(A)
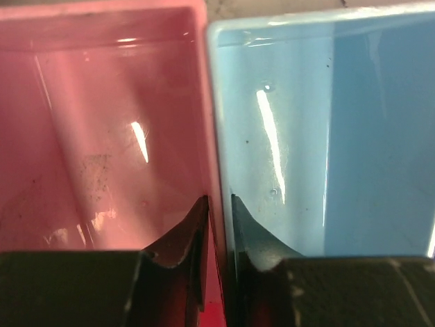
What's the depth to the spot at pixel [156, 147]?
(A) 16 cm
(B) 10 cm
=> A
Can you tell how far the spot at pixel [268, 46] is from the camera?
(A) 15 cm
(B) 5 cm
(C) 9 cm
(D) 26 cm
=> A
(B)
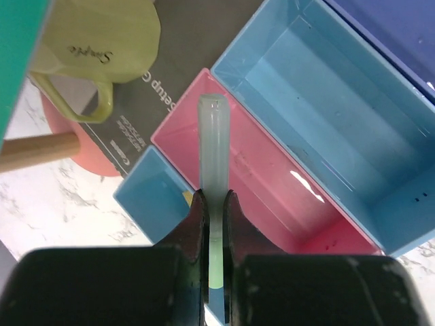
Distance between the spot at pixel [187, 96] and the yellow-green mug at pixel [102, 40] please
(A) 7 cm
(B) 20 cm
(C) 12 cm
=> A
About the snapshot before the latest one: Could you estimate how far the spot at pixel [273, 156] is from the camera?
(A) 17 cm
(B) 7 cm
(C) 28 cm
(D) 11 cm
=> A
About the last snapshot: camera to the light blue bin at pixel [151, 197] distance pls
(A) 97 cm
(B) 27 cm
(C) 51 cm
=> B
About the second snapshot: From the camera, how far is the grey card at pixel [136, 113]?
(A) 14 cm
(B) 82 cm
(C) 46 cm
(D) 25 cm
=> D
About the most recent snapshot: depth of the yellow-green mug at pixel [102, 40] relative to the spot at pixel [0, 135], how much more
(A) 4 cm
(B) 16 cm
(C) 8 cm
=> C
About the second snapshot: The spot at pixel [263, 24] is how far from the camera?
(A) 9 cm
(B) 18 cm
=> B
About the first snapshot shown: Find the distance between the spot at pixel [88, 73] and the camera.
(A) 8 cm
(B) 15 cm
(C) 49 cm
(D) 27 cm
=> B
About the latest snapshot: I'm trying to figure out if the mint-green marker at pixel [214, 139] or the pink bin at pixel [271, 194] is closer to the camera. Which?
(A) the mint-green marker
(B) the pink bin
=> A
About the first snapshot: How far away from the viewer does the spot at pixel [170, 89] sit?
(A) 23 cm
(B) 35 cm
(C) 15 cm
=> C
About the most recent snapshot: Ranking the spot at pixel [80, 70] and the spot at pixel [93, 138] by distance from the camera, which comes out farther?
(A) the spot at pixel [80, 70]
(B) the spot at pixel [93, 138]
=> B
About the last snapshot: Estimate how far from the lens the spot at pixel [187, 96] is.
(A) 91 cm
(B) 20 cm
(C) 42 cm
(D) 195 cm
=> B
